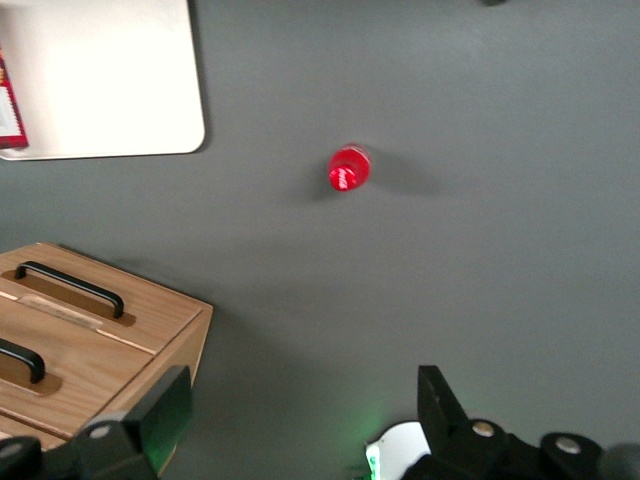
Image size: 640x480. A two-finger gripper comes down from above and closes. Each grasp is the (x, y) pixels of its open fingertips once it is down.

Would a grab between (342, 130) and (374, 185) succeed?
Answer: No

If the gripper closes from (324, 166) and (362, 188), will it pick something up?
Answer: Yes

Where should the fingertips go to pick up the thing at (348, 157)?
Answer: [[325, 158], [370, 179]]

